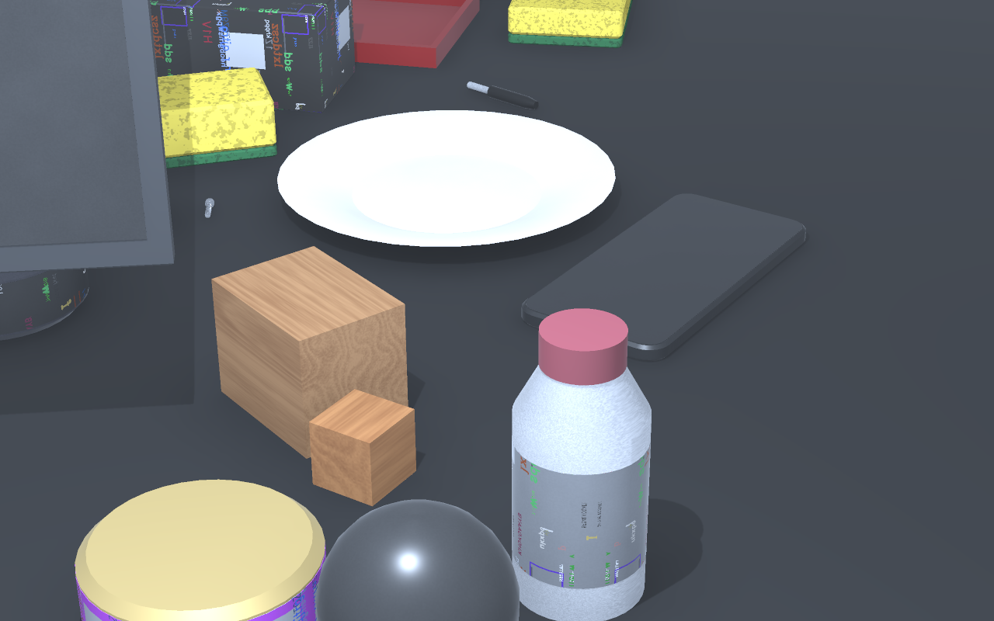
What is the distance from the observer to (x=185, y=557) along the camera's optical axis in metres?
0.61

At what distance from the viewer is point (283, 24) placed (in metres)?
1.04

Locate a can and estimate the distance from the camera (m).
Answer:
[203,556], 0.612 m

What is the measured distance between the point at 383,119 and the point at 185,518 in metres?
0.42

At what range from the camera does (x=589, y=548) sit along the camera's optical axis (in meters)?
0.62

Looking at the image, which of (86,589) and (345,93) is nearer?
(86,589)

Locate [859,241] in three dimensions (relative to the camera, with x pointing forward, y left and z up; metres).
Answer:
(0.905, -0.181, 0.035)

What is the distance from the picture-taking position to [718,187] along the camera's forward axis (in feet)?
3.16

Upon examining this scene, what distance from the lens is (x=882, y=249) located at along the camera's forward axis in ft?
2.94

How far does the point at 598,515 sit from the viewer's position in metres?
0.61

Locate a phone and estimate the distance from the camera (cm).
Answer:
(672, 270), 85.9 cm

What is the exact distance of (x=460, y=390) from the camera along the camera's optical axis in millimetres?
778

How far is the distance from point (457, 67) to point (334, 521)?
1.622ft

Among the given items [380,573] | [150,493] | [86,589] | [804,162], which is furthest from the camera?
[804,162]

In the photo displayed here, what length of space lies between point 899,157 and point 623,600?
442mm

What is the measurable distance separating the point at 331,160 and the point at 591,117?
16.8 centimetres

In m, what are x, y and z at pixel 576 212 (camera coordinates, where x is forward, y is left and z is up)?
(0.903, -0.040, 0.049)

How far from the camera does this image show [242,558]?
0.61 m

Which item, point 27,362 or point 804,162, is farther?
point 804,162
